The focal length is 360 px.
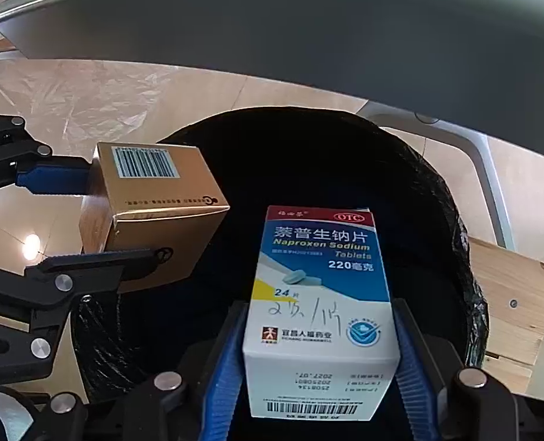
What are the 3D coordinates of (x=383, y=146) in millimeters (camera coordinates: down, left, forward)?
(-35, -52, 163)

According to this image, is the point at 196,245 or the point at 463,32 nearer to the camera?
the point at 463,32

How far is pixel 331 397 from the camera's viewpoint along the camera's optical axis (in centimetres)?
10.5

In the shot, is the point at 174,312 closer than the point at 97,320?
No

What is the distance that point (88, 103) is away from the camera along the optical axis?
40.2 centimetres

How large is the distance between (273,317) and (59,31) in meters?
0.13

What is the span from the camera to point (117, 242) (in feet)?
0.43

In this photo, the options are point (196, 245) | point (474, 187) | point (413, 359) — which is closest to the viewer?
point (413, 359)

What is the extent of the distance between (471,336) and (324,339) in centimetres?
8.1

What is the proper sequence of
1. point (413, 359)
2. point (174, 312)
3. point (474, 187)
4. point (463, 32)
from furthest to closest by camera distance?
1. point (474, 187)
2. point (174, 312)
3. point (413, 359)
4. point (463, 32)

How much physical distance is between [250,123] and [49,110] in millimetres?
299

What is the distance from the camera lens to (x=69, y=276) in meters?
0.11

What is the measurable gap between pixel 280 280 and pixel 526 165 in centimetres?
95.5

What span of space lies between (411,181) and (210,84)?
42.83 inches

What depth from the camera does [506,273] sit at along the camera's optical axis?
13.66 inches

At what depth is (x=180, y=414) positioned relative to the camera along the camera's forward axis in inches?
2.72

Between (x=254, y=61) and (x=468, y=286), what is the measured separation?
0.13 metres

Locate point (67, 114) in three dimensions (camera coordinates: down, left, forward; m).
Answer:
(-0.128, 0.255, 0.383)

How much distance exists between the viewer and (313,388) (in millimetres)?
102

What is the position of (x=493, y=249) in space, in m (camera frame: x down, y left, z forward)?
(0.034, -0.253, 0.361)

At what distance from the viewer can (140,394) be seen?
2.78 inches

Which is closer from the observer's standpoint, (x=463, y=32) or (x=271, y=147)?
(x=463, y=32)

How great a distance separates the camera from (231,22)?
0.07 m
